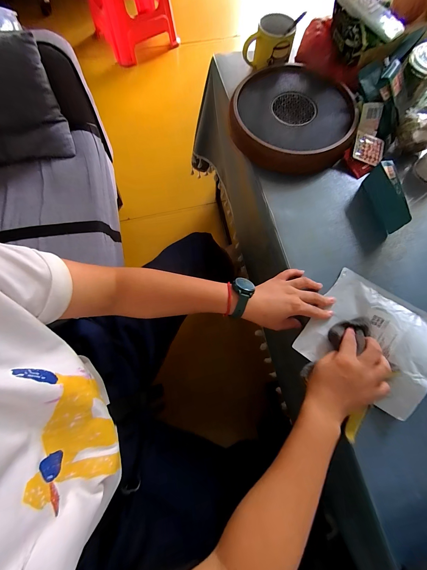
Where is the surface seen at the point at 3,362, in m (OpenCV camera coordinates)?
(-0.191, 0.070, 0.218)

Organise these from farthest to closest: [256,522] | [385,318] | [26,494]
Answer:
[385,318] > [256,522] > [26,494]

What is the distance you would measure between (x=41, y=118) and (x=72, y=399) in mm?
831

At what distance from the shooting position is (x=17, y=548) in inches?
6.92

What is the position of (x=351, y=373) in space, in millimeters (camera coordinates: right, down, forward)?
(190, 121, 329)

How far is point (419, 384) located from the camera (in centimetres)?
33.8

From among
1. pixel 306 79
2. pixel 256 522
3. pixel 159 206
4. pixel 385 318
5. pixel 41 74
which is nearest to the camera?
pixel 256 522

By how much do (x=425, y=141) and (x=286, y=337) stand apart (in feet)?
1.738

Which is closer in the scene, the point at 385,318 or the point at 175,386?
the point at 385,318

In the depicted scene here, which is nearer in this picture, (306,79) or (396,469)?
(396,469)

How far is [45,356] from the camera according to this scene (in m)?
0.263

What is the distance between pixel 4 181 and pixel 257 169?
2.558ft

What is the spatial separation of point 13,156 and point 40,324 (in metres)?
0.761

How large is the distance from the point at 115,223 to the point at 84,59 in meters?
1.378

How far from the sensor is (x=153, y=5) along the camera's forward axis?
57.00 inches

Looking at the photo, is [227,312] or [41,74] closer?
[227,312]

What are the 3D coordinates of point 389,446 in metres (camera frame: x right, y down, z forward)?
(0.314, 0.288, 0.427)

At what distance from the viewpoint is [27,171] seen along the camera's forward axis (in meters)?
0.744

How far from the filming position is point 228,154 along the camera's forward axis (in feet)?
2.397

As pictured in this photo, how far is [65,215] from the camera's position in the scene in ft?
2.364

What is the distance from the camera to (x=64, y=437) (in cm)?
26.3

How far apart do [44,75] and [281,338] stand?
987 millimetres

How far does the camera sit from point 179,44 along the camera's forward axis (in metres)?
1.471
